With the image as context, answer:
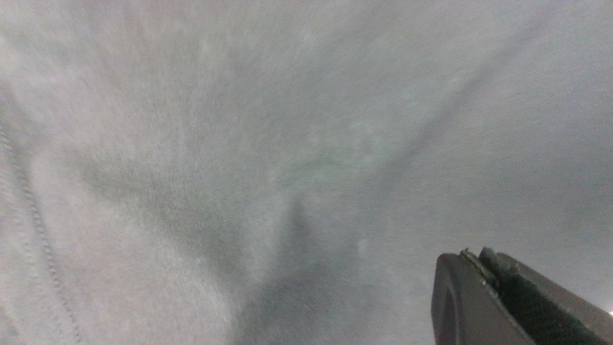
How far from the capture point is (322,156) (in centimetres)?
18.4

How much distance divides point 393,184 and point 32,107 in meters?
0.144

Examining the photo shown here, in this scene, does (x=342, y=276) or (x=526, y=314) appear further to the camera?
(x=342, y=276)

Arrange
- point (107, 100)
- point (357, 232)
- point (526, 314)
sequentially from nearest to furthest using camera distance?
1. point (526, 314)
2. point (107, 100)
3. point (357, 232)

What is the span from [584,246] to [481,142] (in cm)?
8.8

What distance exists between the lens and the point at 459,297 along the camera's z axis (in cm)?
9.6

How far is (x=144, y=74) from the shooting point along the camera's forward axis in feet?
0.531

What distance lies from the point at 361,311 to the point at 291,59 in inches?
4.70

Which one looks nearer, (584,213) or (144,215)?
(144,215)

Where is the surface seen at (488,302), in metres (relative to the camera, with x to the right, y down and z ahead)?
(0.038, 0.026, 0.091)

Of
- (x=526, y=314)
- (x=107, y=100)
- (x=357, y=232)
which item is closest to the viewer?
(x=526, y=314)

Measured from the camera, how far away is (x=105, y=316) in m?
0.177

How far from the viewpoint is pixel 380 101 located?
18.4 cm

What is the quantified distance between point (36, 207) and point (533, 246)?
224 mm

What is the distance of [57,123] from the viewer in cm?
15.9

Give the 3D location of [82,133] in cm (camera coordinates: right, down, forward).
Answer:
(-8.4, -1.6, 16.1)

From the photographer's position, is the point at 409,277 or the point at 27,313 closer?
the point at 27,313

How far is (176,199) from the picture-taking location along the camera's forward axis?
0.573 feet

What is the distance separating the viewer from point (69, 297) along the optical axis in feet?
0.566

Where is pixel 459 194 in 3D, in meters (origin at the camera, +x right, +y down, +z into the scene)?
(0.070, 0.008, 0.202)

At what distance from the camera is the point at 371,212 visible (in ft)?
0.635

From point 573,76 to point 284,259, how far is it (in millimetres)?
160

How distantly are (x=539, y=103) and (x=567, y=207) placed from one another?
2.24 inches
